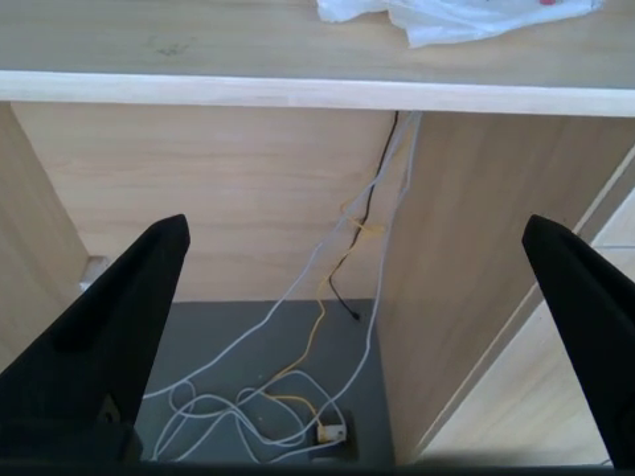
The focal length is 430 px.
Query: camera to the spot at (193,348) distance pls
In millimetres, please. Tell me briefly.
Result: Maybe 1189 millimetres.
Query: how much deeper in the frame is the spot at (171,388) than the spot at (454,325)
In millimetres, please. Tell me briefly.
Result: Just about 444 millimetres.
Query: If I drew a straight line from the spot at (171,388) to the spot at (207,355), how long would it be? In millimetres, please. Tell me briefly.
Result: About 116 millimetres, straight-line.
